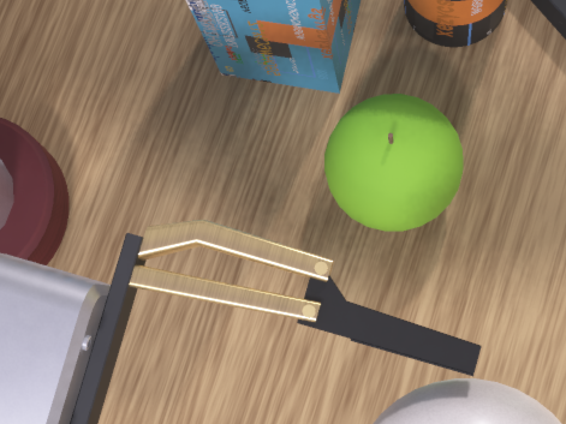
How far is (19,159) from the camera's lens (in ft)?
1.984

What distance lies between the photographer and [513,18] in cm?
62.5

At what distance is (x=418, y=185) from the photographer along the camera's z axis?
0.541m

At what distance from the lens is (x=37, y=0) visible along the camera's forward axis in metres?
0.672

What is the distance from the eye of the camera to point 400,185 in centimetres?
54.0

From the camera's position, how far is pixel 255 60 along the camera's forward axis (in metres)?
0.605

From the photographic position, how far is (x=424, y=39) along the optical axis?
0.622 meters

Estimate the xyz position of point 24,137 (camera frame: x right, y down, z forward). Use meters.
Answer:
(-0.150, -0.043, 0.609)

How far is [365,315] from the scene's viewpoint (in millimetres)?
354

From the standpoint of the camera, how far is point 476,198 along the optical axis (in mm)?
598
